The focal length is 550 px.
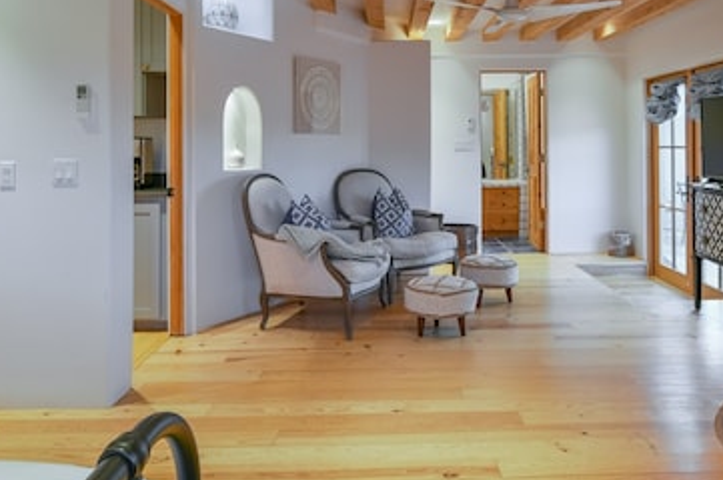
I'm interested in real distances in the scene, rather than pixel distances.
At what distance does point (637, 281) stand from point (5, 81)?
203 inches

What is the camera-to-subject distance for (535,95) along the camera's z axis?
22.4 feet

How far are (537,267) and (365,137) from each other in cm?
226

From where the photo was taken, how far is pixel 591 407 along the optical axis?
2.72m

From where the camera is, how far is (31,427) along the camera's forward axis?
2536mm

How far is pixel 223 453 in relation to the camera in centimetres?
234

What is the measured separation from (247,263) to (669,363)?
2814mm

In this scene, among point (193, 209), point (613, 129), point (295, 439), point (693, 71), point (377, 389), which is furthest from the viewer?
point (613, 129)

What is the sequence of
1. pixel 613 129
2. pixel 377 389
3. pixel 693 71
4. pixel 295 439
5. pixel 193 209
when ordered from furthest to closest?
pixel 613 129 > pixel 693 71 > pixel 193 209 > pixel 377 389 > pixel 295 439

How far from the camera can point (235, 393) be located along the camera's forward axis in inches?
114

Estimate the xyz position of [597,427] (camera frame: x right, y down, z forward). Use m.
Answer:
(1.02, 0.79, 2.52)

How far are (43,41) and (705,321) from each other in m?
4.46

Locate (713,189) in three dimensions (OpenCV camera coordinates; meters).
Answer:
(2.52, -0.38, 3.95)

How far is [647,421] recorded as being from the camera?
258cm

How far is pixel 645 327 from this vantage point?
3876 millimetres

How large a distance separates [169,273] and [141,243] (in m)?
0.27

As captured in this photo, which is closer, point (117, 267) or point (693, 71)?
point (117, 267)

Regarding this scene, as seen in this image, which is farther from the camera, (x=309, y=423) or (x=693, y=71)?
(x=693, y=71)

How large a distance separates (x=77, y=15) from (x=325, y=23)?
2649 mm

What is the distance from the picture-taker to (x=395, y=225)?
4722 millimetres

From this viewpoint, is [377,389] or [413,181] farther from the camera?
[413,181]

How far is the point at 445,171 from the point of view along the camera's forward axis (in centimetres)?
635

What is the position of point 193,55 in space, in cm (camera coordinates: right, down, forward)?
(-110, -122, 349)
